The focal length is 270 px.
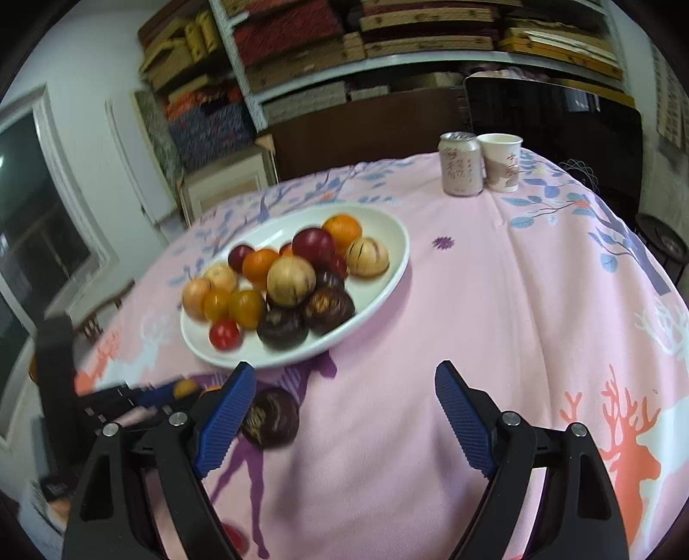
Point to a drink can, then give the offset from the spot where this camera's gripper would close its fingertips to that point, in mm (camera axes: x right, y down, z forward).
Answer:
(460, 164), offset (159, -219, 187)

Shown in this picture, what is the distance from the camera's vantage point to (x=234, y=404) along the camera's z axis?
9.1 centimetres

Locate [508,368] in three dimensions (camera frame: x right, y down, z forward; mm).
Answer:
(114, 53, 157)

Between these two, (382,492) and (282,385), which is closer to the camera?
(382,492)

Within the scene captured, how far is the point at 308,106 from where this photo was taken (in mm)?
963

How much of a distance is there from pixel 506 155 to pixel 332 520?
17.52 inches

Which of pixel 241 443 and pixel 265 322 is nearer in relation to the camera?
pixel 241 443

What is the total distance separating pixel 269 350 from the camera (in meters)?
0.218

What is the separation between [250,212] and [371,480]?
51.9 cm

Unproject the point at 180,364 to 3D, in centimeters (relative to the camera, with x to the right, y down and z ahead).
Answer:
(-18.4, 7.8, 24.6)

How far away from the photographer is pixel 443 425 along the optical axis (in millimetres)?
145

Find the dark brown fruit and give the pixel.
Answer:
(271, 417)

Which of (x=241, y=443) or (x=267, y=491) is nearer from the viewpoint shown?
(x=267, y=491)

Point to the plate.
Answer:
[388, 275]

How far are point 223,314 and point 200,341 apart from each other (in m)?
0.036

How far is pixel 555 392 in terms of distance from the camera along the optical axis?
4.78 inches

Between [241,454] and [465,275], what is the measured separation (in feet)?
0.815

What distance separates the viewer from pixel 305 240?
222 millimetres

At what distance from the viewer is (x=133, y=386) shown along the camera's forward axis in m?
0.235

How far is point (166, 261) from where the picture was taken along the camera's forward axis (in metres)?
0.467

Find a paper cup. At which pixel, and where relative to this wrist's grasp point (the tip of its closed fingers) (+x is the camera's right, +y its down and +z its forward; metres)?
(501, 160), offset (0.224, -0.229, 0.170)
